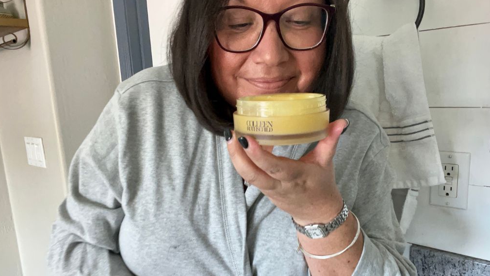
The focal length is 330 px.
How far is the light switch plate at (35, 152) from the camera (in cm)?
121.3
